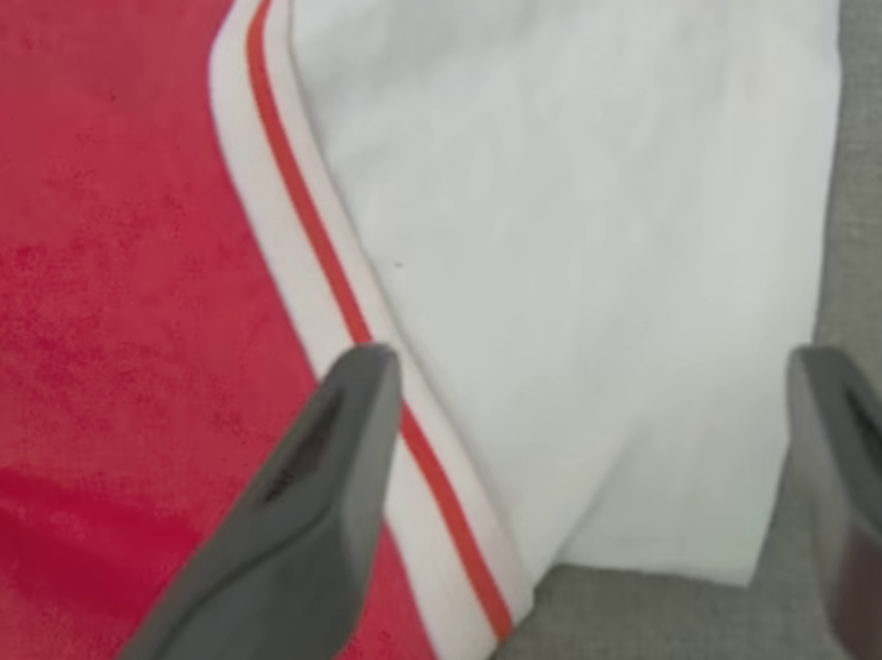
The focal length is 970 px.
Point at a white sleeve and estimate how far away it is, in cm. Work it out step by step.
Location: (573, 79)
Edges: (348, 217), (821, 245)
Size in the image = √((821 - 348)² + (245 - 217)²) = 474 px
Actual size ≈ 8.9 cm
Depth = focal length · actual size / size in the image = 970 · 8.9 / 474 = 18.2 cm
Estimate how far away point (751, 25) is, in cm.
19.5
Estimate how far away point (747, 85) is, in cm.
19.1
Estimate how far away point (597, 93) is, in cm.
19.0
